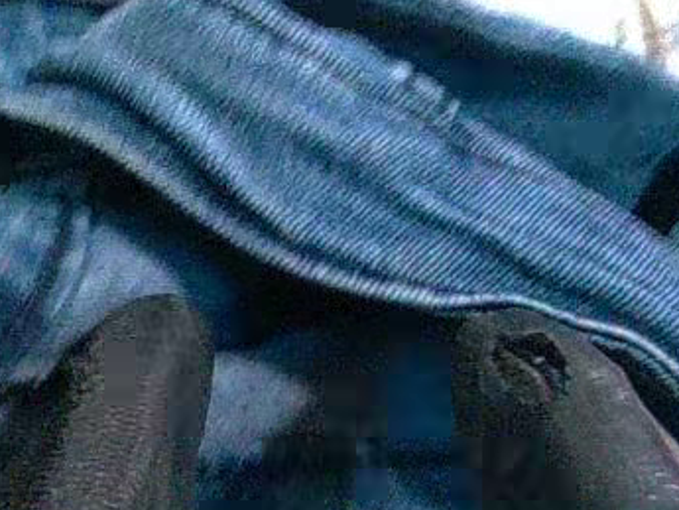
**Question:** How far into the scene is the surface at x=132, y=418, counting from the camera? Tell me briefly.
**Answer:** Roughly 6.9 cm from the viewpoint.

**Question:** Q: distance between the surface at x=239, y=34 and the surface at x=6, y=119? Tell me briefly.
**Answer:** The distance is about 3.3 cm.

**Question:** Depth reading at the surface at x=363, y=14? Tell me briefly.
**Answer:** Approximately 11.8 cm.

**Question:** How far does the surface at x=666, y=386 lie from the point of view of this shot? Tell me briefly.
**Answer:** Depth: 11.1 cm.

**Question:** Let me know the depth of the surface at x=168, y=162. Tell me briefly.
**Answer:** Depth: 9.8 cm.

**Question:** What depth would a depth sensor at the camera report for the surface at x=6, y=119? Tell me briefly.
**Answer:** I'd estimate 10.3 cm.

